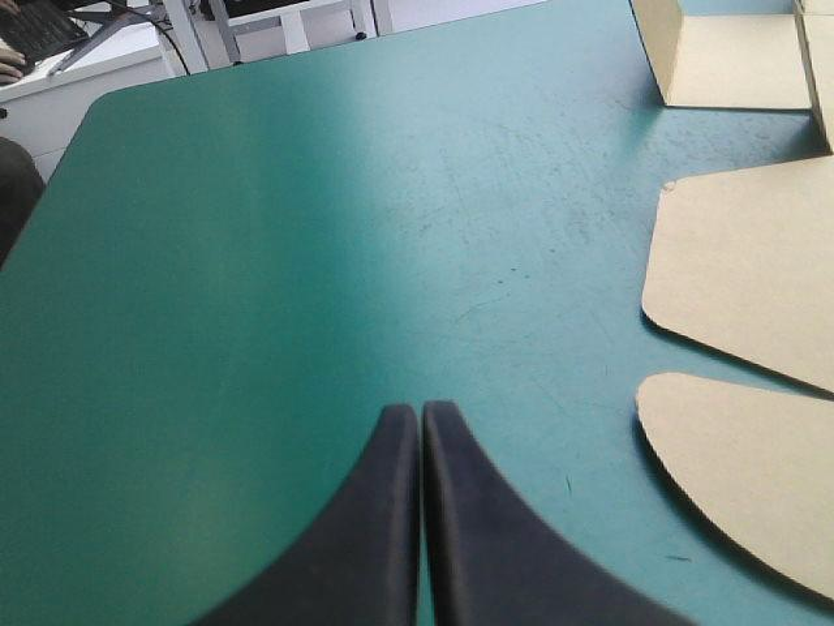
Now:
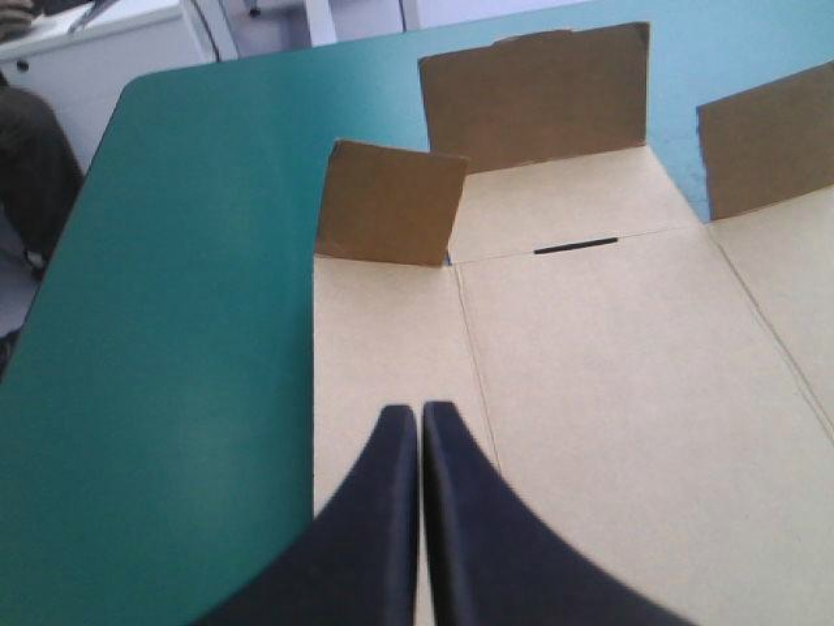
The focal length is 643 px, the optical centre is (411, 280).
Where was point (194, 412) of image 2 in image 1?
[155, 397]
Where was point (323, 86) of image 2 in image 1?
[296, 90]
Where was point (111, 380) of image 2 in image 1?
[66, 371]
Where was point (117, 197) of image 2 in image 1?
[82, 199]
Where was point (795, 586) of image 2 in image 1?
[828, 530]
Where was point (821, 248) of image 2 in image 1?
[816, 198]
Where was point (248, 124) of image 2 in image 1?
[219, 127]
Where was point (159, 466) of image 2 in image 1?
[114, 453]
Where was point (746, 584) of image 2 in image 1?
[772, 532]
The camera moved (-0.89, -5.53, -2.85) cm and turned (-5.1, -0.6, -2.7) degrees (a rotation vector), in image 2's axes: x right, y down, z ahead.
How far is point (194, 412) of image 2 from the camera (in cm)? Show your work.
Same point in image 1: (155, 397)
Lens distortion: small
Without the rotation = (155, 397) rotated by (5.1, 0.6, 2.7) degrees = (162, 327)
Parallax in y = 327 - 412 = -85 px
Pixels from centre = 327 - 280 = 47 px
Depth = (focal length * move down - pixels from centre * move ahead) / parallax = (643 * (-5.53) - 47 * (-2.85)) / (-85) = (-3555.79 - (-133.95)) / (-85) = -3421.84 / (-85) = 40.3 cm
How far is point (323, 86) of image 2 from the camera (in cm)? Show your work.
Same point in image 1: (296, 90)
Lens distortion: small
Without the rotation = (296, 90) rotated by (5.1, 0.6, 2.7) degrees = (310, 21)
Parallax in y = 21 - 86 = -65 px
Pixels from centre = 21 - 280 = -259 px
Depth = (focal length * move down - pixels from centre * move ahead) / parallax = (643 * (-5.53) - (-259) * (-2.85)) / (-65) = (-3555.79 - 738.15) / (-65) = -4293.94 / (-65) = 66.1 cm
